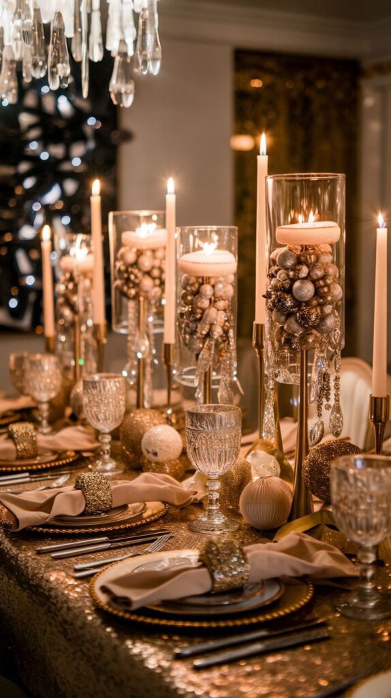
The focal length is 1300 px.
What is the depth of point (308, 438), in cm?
226.8
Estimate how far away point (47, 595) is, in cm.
198.9
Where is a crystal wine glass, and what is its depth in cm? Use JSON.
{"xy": [212, 457], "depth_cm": 217.3}
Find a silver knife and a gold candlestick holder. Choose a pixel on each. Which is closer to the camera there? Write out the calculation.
Silver knife: at (244, 638), depth ≈ 176.7 cm
Gold candlestick holder: at (302, 448), depth ≈ 221.5 cm
Compare the depths: 176.7 < 221.5
Closer to the camera: silver knife
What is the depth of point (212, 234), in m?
2.613
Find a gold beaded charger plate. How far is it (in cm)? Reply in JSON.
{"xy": [185, 621], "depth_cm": 180.3}
